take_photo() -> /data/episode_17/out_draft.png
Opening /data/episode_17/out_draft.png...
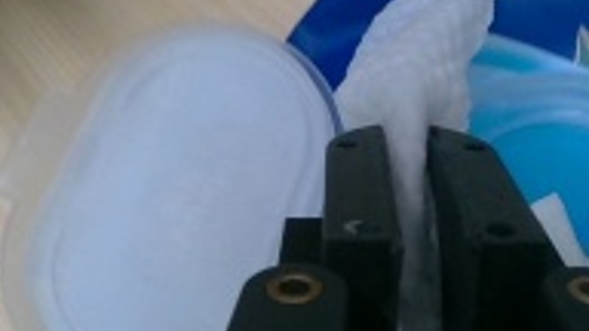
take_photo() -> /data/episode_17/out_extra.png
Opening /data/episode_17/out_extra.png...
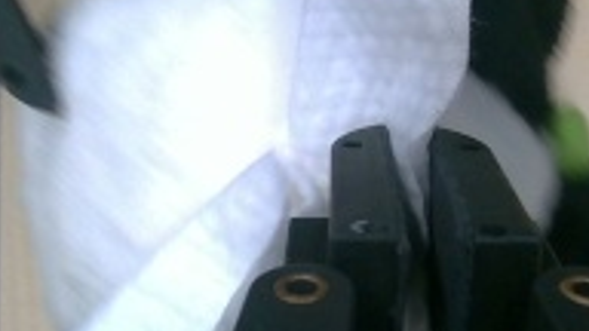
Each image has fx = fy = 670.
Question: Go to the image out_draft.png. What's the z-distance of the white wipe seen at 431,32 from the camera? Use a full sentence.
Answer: Looking through the camera, the white wipe seen at 431,32 is about 122 mm away.

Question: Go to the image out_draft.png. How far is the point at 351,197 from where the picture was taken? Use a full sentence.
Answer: The camera sees the point at 351,197 at a depth of 84 mm.

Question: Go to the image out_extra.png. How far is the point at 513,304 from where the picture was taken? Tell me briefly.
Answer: The point at 513,304 sits 73 mm from the camera.

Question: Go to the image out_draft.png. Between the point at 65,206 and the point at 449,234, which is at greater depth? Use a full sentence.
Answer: As for the point at 65,206 and the point at 449,234, the farther away is the point at 65,206.

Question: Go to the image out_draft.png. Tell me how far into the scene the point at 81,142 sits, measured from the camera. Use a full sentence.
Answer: The camera is separated from the point at 81,142 by 148 mm.

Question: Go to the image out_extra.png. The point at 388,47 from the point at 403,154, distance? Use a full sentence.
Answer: Measured point to point, the point at 388,47 and the point at 403,154 are 19 mm apart.

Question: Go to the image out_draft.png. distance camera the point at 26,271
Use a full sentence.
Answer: The camera sees the point at 26,271 at a depth of 141 mm.

